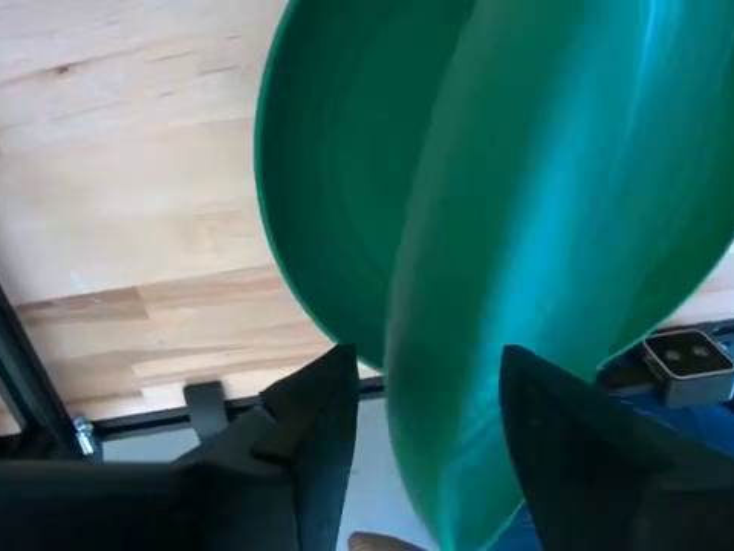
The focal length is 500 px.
> How far does the spot at pixel (216, 443) lie from the point of view of this shot (cm)? A rough figure will do.
The depth of the spot at pixel (216, 443) is 6 cm.
> What distance separates the spot at pixel (77, 264) from the camera (cm)? A rough figure will do.
The spot at pixel (77, 264) lies at roughly 29 cm from the camera.
> In this picture, how far from the camera is the spot at pixel (116, 366) (cm)? A rough figure will do.
Seen from the camera, the spot at pixel (116, 366) lies at a depth of 33 cm.
> How far does the spot at pixel (210, 97) sit from the spot at pixel (344, 69) (cm)? A rough figure will do.
The vector from the spot at pixel (344, 69) to the spot at pixel (210, 97) has a length of 8 cm.
> Is the spot at pixel (210, 97) at a shallower depth than the spot at pixel (126, 409)?
yes
> Who is nearer to the camera, the spot at pixel (344, 69) or the spot at pixel (207, 433)?
Between the spot at pixel (207, 433) and the spot at pixel (344, 69), the nearer to the camera turns out to be the spot at pixel (344, 69).
> So how far is the spot at pixel (126, 409) from the spot at pixel (216, 443) (cm)? A rough figure will do.
The distance of the spot at pixel (126, 409) from the spot at pixel (216, 443) is about 32 cm.
> Judging from the image, how far is the spot at pixel (77, 264) from the spot at pixel (116, 366) (cm)? A rough figure will do.
The segment joining the spot at pixel (77, 264) and the spot at pixel (116, 366) has a length of 7 cm.
